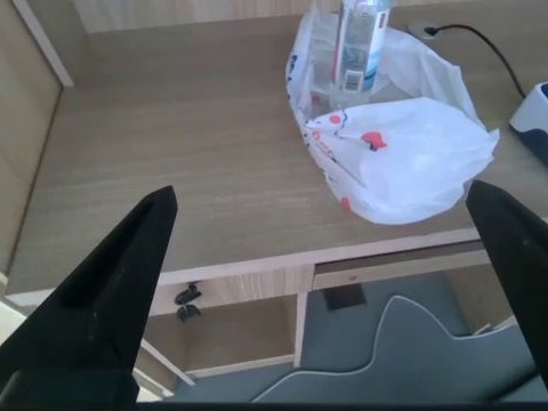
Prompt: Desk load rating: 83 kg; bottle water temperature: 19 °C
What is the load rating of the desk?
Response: 83 kg

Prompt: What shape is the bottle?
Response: The bottle is roughly cylindrical.

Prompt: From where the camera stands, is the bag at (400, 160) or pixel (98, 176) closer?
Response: bag at (400, 160)

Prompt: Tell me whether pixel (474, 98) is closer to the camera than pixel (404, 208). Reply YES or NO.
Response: NO

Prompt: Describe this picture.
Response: A white plastic bag and a clear bottle sit on a wooden desk with a drawer and an open shelf space below, seen between two black gripper fingers.

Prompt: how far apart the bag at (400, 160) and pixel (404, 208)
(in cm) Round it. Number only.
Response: 6

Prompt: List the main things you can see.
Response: Desk, plastic bag, bottle, keys, drawer, cables, gripper fingers

